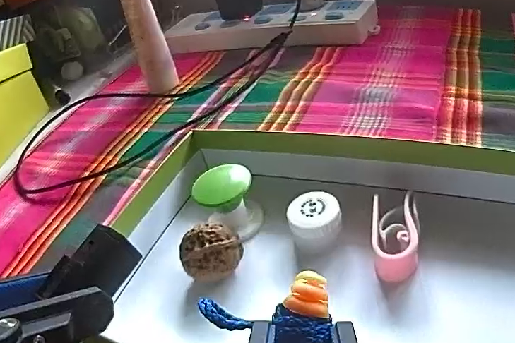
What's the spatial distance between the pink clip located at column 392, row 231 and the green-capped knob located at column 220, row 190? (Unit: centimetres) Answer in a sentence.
The pink clip located at column 392, row 231 and the green-capped knob located at column 220, row 190 are 9 centimetres apart.

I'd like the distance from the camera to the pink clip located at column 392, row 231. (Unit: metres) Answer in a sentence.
The z-distance from the camera to the pink clip located at column 392, row 231 is 0.21 metres.

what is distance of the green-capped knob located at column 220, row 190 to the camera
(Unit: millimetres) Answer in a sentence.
The camera is separated from the green-capped knob located at column 220, row 190 by 225 millimetres.

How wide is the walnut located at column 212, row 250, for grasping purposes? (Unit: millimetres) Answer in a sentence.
To fit around the walnut located at column 212, row 250, the fingers should spread 32 millimetres.

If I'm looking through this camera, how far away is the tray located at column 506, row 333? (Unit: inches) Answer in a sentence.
Measured from the camera, the tray located at column 506, row 333 is 7 inches away.

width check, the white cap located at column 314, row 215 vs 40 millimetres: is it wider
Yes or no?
no

